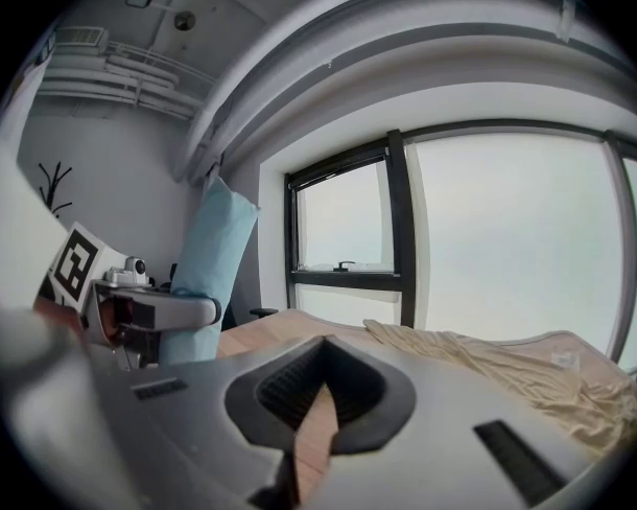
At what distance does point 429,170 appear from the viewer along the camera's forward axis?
75.4 centimetres

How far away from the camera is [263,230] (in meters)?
1.15

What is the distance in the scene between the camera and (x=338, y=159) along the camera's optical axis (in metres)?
1.05

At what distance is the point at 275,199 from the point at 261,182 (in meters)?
0.17

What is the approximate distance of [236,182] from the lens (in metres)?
1.38

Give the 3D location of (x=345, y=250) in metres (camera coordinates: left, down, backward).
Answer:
(-0.191, -0.034, -1.117)

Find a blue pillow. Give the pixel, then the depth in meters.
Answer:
[206, 268], 0.127 meters

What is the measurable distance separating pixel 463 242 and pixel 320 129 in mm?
1031

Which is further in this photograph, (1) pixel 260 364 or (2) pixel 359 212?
(2) pixel 359 212

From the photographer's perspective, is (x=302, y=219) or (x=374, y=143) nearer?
(x=374, y=143)

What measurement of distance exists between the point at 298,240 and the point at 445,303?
115.3 centimetres

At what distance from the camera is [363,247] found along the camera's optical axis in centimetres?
103.1

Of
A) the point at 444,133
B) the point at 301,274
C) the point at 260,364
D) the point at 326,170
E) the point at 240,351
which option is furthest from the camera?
the point at 301,274

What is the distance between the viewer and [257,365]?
0.06 meters

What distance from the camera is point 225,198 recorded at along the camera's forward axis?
14.3cm

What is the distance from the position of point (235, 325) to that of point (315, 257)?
821 millimetres

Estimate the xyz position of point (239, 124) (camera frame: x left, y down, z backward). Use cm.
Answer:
(55.4, -91.0, -85.6)

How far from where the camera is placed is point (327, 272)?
114.1cm
